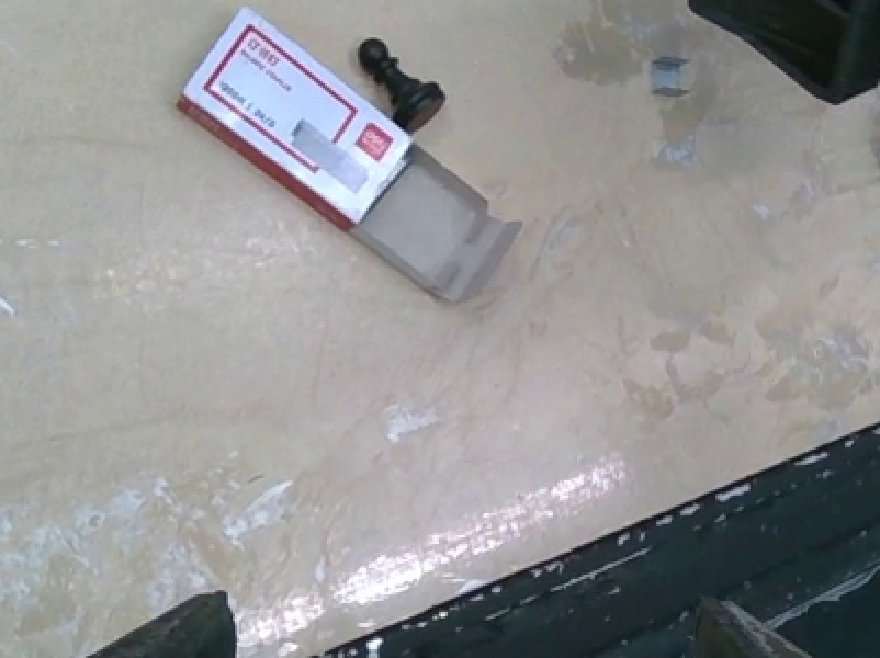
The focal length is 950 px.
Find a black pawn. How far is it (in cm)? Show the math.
Position in the image: (420, 97)
Endpoints: (359, 46), (431, 117)
Span in pixels = √((431 − 359)² + (117 − 46)²) = 101 px
Actual span ≈ 3.5 cm
Distance from the camera = focal length × actual span ÷ span in pixels = 950 × 3.5 ÷ 101 = 32.9 cm
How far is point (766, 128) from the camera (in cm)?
40.5
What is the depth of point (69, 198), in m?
0.293
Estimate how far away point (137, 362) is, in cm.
30.4
